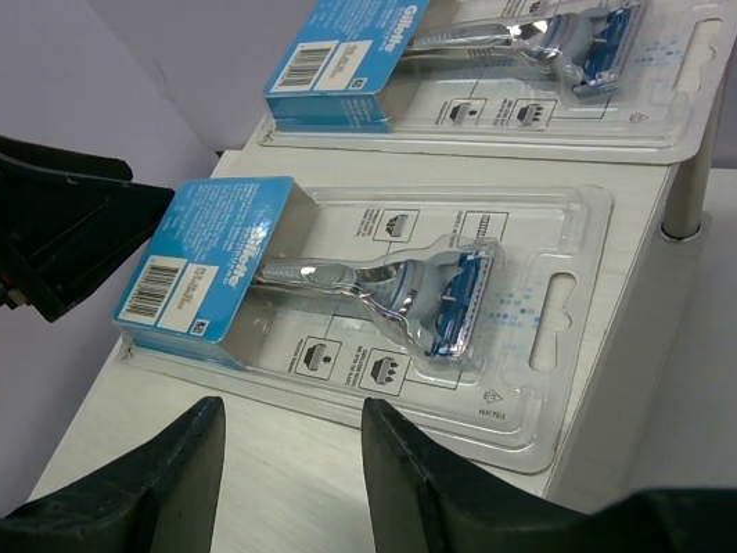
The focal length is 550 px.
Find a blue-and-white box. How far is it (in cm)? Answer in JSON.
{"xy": [183, 305], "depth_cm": 22.5}
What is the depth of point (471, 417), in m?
0.172
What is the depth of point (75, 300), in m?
0.246
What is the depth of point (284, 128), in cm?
28.0
